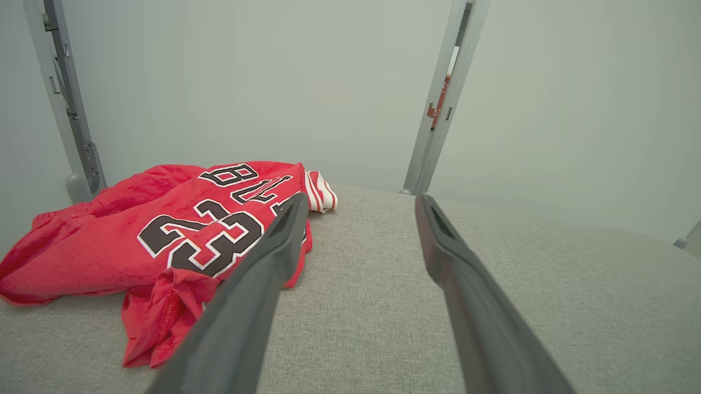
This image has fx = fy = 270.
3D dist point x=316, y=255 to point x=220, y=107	59.6 centimetres
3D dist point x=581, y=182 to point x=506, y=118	32.9 centimetres
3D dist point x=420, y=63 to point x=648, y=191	82.0 centimetres
